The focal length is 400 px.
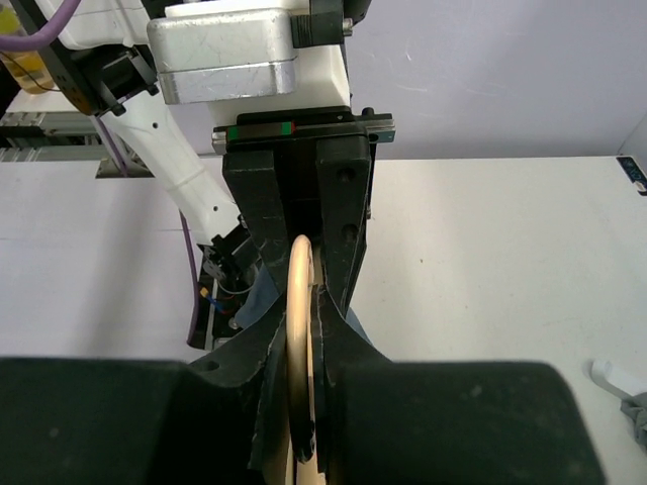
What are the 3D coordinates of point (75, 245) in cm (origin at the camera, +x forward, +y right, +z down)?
(70.1, -44.4, -0.6)

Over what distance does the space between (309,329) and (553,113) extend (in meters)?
0.87

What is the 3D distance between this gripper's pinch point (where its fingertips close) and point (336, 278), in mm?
51

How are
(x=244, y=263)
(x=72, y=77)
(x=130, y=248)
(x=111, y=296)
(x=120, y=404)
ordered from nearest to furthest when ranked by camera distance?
(x=120, y=404)
(x=72, y=77)
(x=244, y=263)
(x=111, y=296)
(x=130, y=248)

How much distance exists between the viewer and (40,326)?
610 mm

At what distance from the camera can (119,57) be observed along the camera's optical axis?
0.41 m

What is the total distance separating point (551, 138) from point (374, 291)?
532mm

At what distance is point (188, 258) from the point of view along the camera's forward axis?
2.239ft

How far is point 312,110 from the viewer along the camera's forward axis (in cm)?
16.7

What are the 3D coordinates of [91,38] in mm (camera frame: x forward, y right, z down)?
(349, -207, -187)

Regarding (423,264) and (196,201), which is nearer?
(196,201)

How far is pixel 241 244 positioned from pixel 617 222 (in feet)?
2.23

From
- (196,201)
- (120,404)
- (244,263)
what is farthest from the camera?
(244,263)

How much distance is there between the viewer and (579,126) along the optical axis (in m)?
0.80

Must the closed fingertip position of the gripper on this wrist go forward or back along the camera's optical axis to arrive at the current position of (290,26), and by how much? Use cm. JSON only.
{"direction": "back", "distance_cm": 3.2}

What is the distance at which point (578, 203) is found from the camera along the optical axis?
74.9cm

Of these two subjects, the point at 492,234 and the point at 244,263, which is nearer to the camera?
the point at 244,263

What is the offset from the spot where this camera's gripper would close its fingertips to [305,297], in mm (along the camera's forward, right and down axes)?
(-32, 1, -2)

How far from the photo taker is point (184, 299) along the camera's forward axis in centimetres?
63.7

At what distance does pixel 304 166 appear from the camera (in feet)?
0.58

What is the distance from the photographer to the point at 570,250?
688 millimetres

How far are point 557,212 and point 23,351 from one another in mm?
928

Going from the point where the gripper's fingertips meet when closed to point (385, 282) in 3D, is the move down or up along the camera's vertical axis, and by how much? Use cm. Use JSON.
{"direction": "down", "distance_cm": 3.9}

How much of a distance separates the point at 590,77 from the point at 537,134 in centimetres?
13.5

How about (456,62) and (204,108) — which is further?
(204,108)

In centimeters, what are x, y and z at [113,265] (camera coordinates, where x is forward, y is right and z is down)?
(67.5, -36.0, 2.9)

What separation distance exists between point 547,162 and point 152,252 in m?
0.80
